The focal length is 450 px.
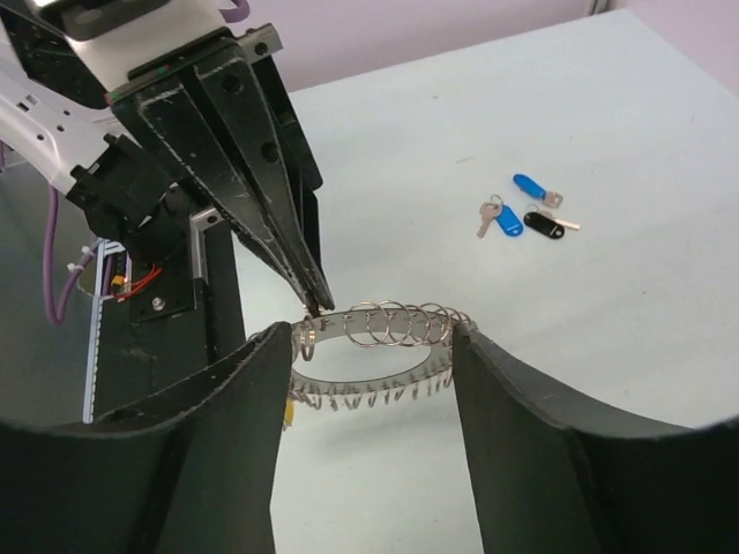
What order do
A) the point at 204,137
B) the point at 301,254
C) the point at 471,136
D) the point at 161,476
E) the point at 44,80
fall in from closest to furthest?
the point at 161,476
the point at 204,137
the point at 301,254
the point at 44,80
the point at 471,136

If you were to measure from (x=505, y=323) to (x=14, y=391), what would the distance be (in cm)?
51.4

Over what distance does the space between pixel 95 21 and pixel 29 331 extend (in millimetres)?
470

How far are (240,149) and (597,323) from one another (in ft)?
1.265

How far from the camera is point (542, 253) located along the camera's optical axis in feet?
1.633

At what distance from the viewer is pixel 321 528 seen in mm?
374

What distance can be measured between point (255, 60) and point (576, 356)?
0.376 metres

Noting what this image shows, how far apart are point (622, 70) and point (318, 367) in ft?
1.995

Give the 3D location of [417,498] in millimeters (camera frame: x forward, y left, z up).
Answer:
(378, -36, -184)

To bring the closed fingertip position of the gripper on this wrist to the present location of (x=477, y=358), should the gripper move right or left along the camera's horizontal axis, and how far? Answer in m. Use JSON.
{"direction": "right", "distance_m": 0.026}

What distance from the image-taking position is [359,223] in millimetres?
548

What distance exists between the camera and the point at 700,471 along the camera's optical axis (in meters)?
0.040

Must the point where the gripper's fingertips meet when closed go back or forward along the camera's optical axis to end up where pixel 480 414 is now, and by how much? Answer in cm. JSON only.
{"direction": "back", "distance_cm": 4.2}

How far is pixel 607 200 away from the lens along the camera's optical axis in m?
0.528

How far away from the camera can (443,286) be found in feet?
1.599

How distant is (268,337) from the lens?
0.411 feet

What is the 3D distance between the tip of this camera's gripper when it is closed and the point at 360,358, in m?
0.309

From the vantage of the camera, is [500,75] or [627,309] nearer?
[627,309]

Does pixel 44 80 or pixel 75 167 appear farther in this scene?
pixel 75 167

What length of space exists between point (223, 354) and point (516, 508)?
0.439m

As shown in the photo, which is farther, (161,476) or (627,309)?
(627,309)

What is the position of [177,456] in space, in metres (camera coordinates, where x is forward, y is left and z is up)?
(0.063, 0.028, -0.025)

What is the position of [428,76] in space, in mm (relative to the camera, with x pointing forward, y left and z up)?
(689, -83, 312)

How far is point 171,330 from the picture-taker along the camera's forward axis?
485mm

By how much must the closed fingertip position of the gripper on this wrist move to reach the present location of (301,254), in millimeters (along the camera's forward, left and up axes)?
(70, 34, 29)

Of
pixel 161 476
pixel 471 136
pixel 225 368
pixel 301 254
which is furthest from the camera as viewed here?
pixel 471 136

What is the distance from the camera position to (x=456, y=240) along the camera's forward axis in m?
0.519
